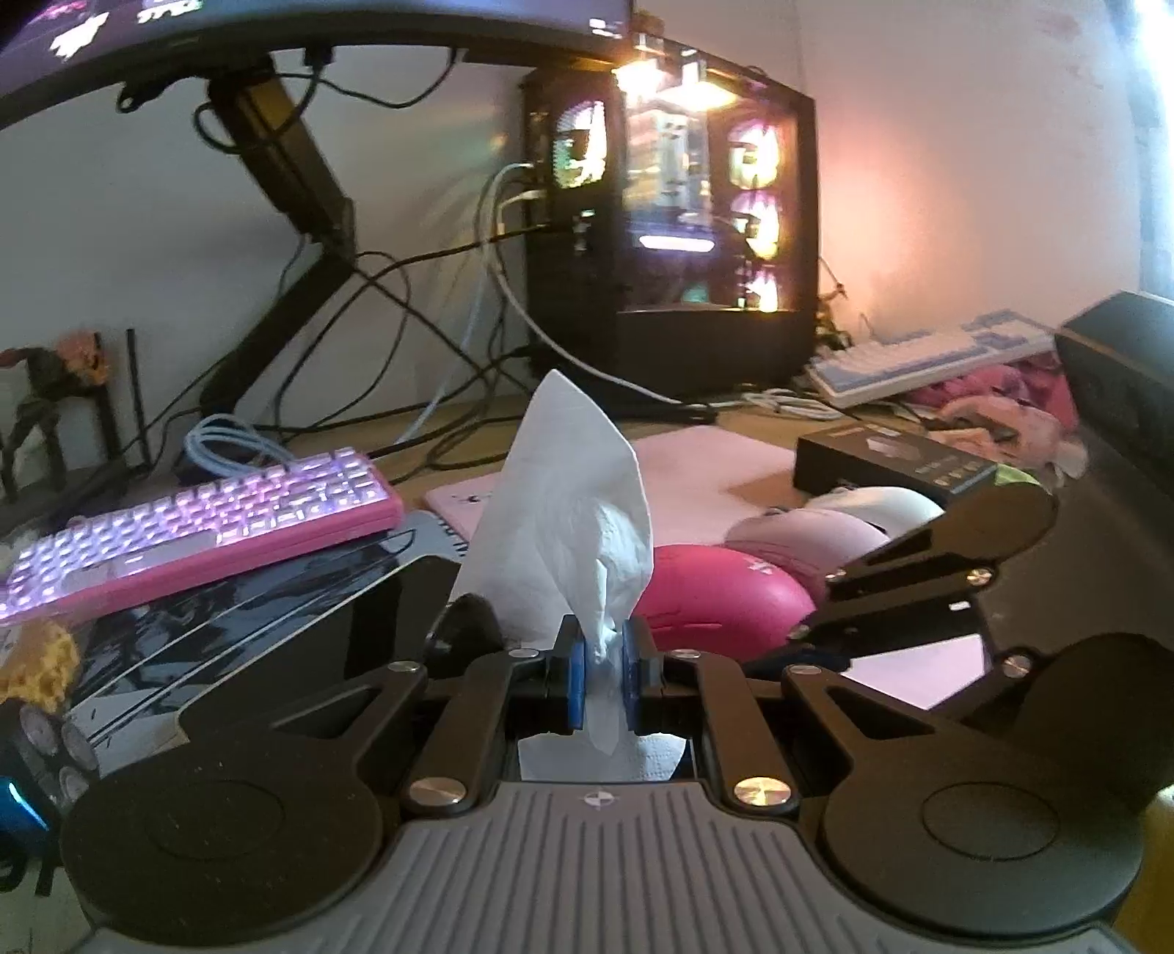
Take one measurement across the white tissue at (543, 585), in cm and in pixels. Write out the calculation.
Physical span ≈ 5.1 cm
Opposite edges: (480, 595), (651, 569)
Span in pixels = sqrt((651 - 480)^2 + (595 - 569)^2) = 173 px
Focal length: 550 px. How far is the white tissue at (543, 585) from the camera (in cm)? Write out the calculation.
Distance from the camera = focal length * physical span / span in pixels = 550 * 5.1 / 173 = 16.2 cm
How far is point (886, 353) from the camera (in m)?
0.65
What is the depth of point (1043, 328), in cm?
56.4
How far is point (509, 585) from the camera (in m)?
0.15
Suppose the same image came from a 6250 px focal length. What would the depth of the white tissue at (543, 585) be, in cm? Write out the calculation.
Distance from the camera = focal length * physical span / span in pixels = 6250 * 5.1 / 173 = 184.2 cm
